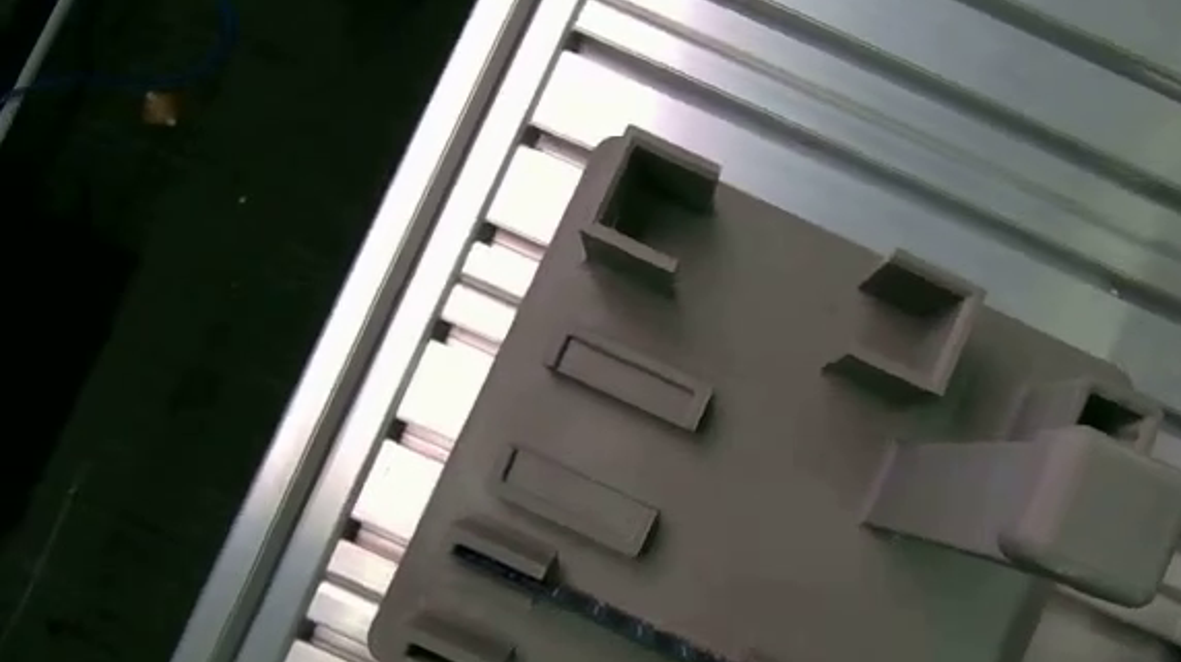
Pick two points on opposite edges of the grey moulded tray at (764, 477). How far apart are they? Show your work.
True size ~ 21.3 cm
Edge pixels: (485, 385), (1022, 632)
Size in the image = sqrt((1022 - 485)**2 + (632 - 385)**2) = 591 px
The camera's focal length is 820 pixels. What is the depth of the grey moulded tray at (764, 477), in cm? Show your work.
Depth = focal length * true size / size in the image = 820 * 21.3 / 591 = 29.6 cm
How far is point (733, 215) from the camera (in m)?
0.296
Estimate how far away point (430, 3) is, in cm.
112.5
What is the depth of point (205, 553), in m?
1.099
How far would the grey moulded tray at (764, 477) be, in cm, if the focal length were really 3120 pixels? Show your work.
Depth = focal length * true size / size in the image = 3120 * 21.3 / 591 = 112.4 cm
